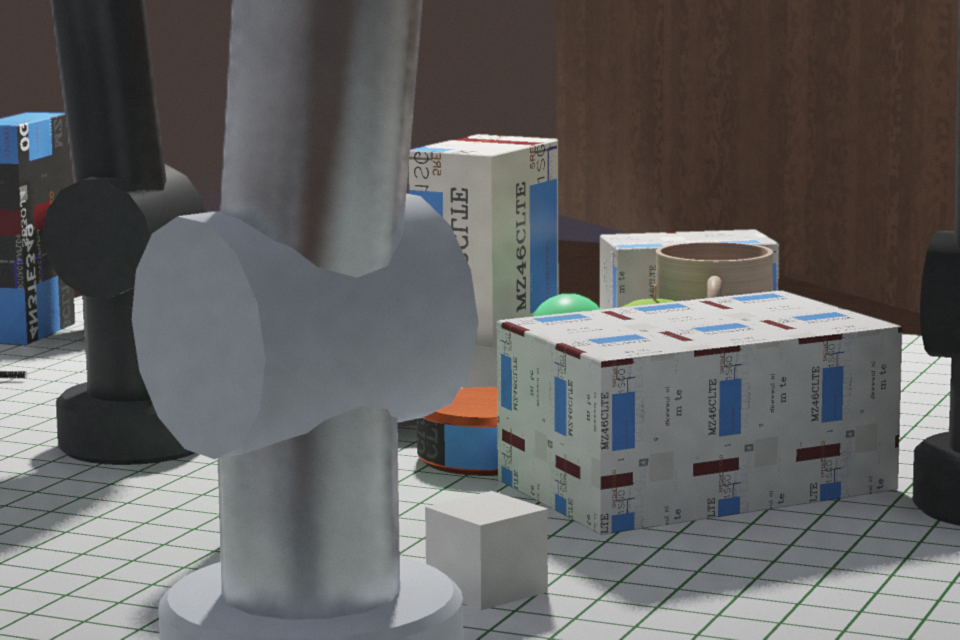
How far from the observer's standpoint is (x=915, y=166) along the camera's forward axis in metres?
5.22

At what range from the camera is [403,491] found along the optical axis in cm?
131.4

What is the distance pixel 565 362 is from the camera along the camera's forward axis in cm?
124.3

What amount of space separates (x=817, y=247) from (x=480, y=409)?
4.32m

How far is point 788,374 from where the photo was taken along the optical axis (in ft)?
4.13

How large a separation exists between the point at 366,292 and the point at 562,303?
62.4cm

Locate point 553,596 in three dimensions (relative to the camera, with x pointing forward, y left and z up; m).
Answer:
(1.126, -0.036, -0.134)

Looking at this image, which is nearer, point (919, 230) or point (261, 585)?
point (261, 585)

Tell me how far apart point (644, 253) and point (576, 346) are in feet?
1.46

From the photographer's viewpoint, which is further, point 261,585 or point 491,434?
point 491,434

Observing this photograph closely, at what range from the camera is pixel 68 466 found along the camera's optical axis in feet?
4.51

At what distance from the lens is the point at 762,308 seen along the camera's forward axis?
4.403 feet

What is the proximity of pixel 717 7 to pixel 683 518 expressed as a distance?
4747 mm

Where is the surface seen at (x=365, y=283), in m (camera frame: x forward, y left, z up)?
(0.962, 0.048, 0.015)

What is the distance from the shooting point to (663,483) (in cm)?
123.7

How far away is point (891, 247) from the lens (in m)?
5.33

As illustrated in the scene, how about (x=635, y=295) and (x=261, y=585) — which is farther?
(x=635, y=295)
